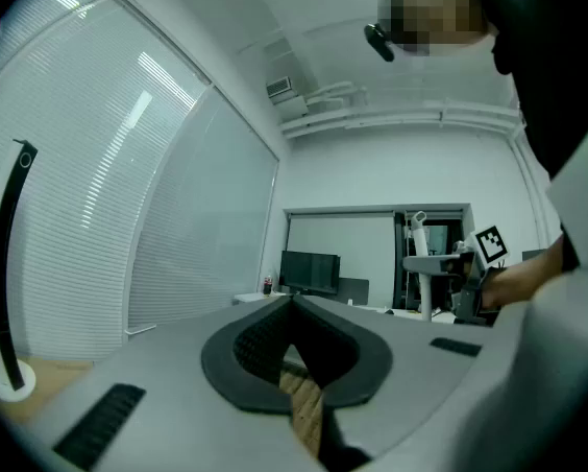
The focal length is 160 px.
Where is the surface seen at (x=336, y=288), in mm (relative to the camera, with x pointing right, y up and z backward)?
(367, -463, -1325)

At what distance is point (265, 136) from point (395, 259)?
1933 millimetres

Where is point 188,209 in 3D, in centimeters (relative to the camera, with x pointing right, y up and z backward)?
(-69.2, 16.6, -90.2)

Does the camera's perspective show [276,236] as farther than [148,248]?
Yes

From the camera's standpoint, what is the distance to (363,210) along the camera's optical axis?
1.648m

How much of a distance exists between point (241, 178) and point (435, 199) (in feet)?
6.257

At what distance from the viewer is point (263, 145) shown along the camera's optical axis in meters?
1.539

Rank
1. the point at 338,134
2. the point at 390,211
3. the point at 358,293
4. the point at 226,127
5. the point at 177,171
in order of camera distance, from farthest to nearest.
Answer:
the point at 338,134
the point at 390,211
the point at 358,293
the point at 226,127
the point at 177,171

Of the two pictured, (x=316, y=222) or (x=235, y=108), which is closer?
(x=235, y=108)

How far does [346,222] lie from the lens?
173.4 centimetres

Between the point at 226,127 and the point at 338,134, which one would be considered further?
the point at 338,134

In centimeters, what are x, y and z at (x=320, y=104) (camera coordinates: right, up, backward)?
(36.2, 173.0, -167.5)

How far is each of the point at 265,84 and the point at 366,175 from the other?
166.2 centimetres

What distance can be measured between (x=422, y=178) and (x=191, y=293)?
2.329 meters

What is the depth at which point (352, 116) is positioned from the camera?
1519 mm

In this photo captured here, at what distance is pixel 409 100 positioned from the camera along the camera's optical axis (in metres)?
1.255

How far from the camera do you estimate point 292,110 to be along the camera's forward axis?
1.670 m

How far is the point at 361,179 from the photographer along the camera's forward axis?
1.622 m

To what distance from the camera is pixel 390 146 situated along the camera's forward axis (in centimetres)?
154.8

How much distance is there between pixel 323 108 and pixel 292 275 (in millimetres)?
2145

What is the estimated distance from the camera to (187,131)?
0.793 metres

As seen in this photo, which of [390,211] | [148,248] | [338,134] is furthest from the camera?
[338,134]

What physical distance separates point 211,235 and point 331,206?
1.243 m
